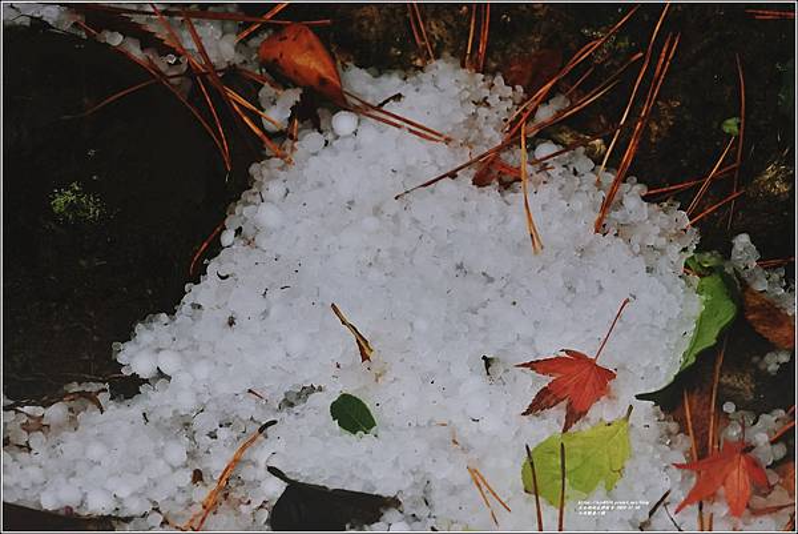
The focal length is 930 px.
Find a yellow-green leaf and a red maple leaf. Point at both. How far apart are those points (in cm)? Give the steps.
Yellow-green leaf: pixel (580, 461), depth ~ 38.1 cm
Red maple leaf: pixel (572, 381), depth ~ 37.9 cm
Difference across the image ~ 3.3 cm
Depth difference = 38.1 - 37.9 = 0.2 cm
Total distance = sqrt(difference across the image**2 + depth difference**2) = sqrt(3.3**2 + 0.2**2) = 3.3 cm
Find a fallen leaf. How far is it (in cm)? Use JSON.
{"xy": [705, 322], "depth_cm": 37.7}
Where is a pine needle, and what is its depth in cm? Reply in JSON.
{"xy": [527, 197], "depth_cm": 37.8}
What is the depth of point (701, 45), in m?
0.37
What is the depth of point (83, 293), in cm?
36.7
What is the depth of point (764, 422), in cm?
38.6
